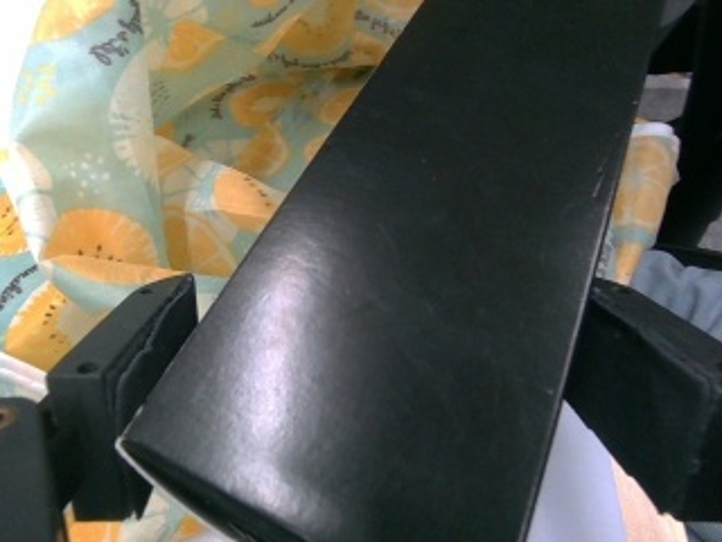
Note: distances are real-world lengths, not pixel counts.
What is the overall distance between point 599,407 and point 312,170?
0.064 meters

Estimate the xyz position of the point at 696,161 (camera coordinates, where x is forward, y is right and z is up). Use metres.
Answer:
(0.442, 0.289, 0.095)

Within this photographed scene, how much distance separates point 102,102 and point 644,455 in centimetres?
14.5

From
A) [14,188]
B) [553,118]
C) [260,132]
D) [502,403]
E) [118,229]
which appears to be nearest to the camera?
[502,403]

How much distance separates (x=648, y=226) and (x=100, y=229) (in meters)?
0.186

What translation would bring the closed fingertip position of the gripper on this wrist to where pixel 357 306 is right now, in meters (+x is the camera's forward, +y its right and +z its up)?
(-0.042, -0.002, 0.002)

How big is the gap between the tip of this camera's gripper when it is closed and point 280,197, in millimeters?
63

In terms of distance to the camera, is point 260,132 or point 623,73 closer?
point 623,73

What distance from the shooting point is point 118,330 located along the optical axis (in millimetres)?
74

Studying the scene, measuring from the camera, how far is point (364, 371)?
0.066 metres

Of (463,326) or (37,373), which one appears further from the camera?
(37,373)

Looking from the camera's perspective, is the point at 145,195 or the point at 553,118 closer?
the point at 553,118

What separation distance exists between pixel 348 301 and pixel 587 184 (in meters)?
0.047

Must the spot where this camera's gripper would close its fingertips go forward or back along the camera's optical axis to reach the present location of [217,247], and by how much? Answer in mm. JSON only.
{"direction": "forward", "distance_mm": 39}

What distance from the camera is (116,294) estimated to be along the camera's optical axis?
0.391ft

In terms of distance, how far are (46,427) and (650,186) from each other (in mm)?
207

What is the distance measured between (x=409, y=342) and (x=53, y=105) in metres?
0.112

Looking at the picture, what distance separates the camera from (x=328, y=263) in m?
0.075

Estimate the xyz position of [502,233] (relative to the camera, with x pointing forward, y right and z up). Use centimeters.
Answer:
(8.0, 2.2, 0.6)

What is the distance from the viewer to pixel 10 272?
155mm

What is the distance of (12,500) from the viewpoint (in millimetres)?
48

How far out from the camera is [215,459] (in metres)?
0.059

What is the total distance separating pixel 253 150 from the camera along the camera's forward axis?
246 millimetres

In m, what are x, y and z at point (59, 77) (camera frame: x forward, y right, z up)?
(0.120, -0.078, 0.050)

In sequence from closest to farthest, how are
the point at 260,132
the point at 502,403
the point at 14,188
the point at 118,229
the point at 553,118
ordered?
the point at 502,403, the point at 553,118, the point at 14,188, the point at 118,229, the point at 260,132

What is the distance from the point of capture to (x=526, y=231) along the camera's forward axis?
8.1cm

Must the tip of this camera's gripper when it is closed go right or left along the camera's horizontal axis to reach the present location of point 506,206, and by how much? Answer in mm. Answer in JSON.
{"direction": "right", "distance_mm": 22}
